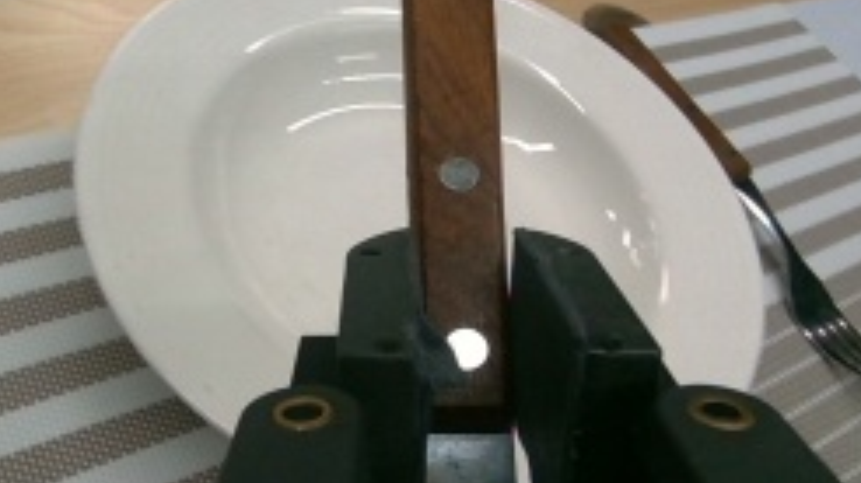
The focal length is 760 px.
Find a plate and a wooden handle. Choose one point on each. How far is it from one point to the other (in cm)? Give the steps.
Plate: pixel (243, 124), depth ≈ 24.7 cm
Wooden handle: pixel (453, 162), depth ≈ 9.9 cm
Difference across the image ≈ 6.6 cm
Depth difference = 24.7 − 9.9 = 14.8 cm
Straight-line distance = √(difference across the image² + depth difference²) = √(6.6² + 14.8²) = 16.2 cm
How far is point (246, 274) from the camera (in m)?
0.223
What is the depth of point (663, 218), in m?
0.259
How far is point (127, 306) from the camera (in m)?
0.184
